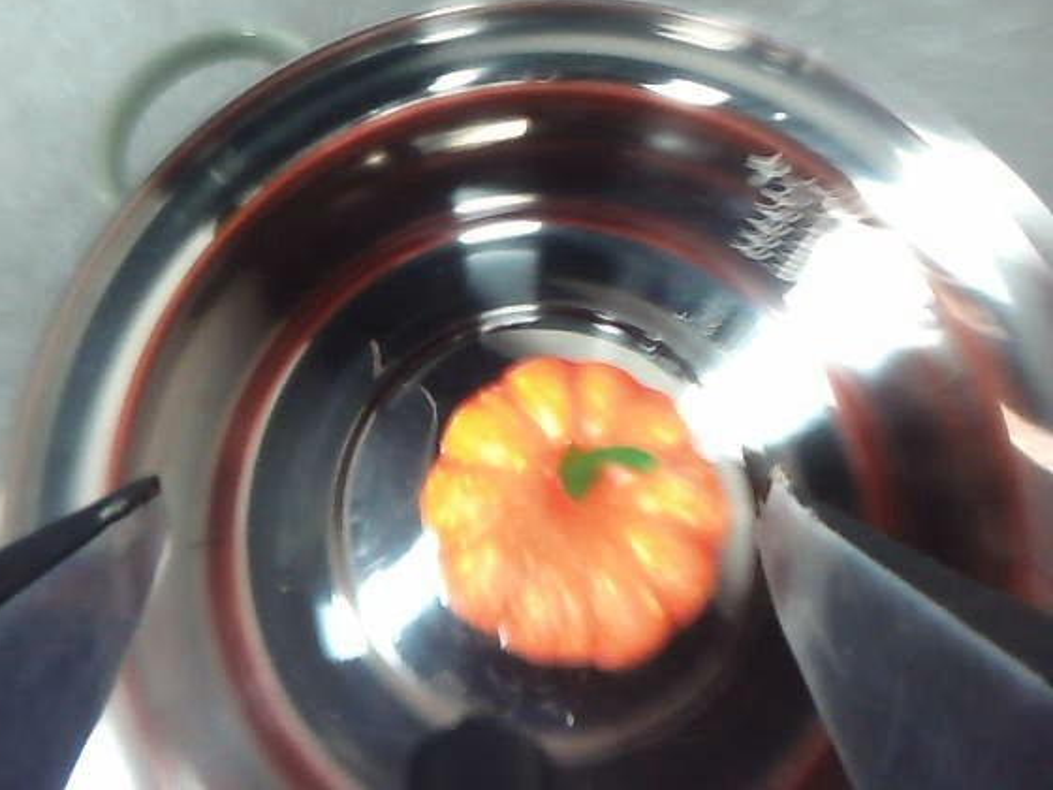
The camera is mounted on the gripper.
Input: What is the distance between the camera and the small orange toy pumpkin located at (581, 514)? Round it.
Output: 20 centimeters
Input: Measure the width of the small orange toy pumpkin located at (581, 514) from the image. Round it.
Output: 7 centimeters
